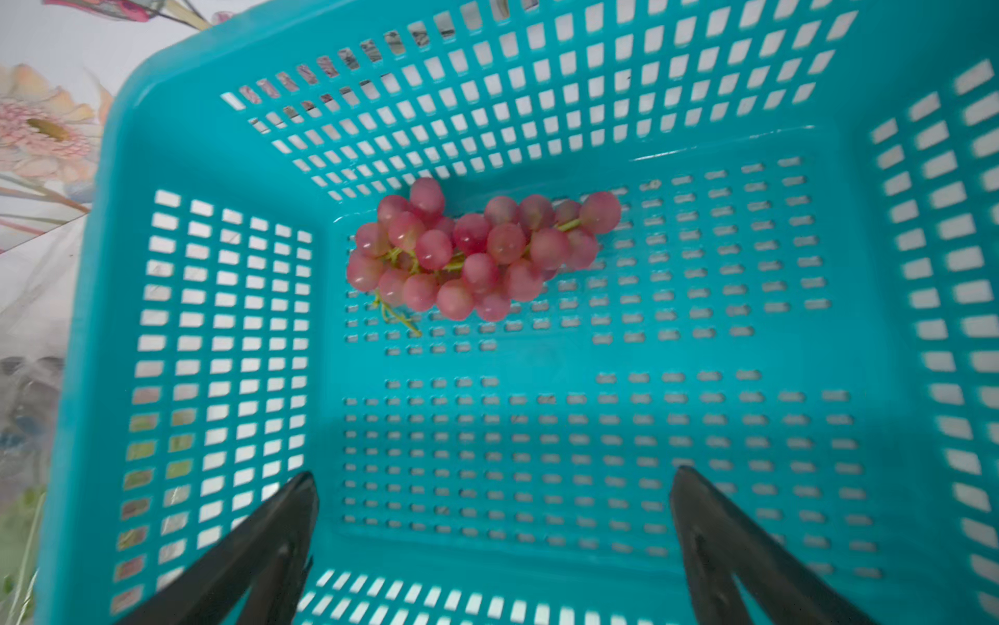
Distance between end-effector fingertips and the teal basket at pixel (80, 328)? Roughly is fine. About 0.17 metres.
